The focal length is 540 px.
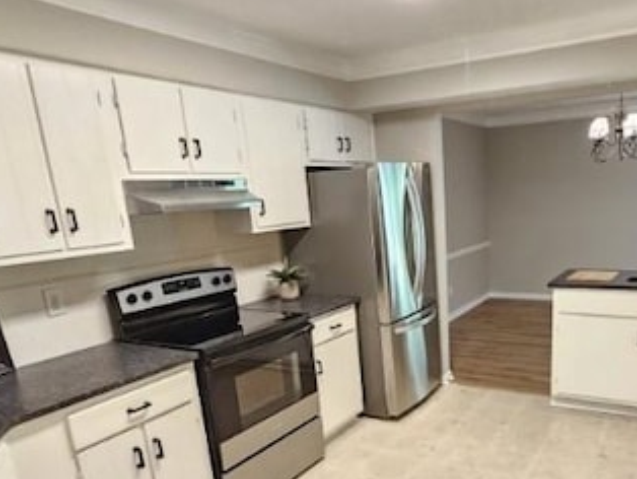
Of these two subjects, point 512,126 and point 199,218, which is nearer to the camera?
point 199,218

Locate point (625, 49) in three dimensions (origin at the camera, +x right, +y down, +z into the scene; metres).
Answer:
(1.72, -1.05, 2.91)

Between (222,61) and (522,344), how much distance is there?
3690 mm

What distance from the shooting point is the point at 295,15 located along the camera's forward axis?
305 cm

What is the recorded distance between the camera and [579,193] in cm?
638

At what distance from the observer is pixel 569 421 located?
10.7 feet

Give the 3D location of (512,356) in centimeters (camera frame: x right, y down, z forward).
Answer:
(184, 110, 473)

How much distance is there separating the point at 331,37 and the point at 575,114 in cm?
399

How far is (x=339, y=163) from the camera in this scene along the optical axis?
3.91m

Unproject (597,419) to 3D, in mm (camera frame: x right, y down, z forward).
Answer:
(1897, 1215, 3235)

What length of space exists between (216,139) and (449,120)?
370cm

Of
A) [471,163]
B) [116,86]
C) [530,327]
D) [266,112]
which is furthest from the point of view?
[471,163]

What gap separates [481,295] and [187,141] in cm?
511

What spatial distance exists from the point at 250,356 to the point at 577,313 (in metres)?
2.20

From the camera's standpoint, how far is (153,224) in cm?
316

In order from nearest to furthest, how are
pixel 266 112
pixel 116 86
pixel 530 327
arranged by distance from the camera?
pixel 116 86 → pixel 266 112 → pixel 530 327

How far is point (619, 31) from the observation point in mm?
2914

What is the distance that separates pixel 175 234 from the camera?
327 cm

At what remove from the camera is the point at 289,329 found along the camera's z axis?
2970 mm

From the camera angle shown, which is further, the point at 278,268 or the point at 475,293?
the point at 475,293

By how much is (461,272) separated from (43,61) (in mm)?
4966

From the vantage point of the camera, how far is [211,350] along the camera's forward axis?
255cm

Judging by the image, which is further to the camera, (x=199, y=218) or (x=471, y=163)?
(x=471, y=163)
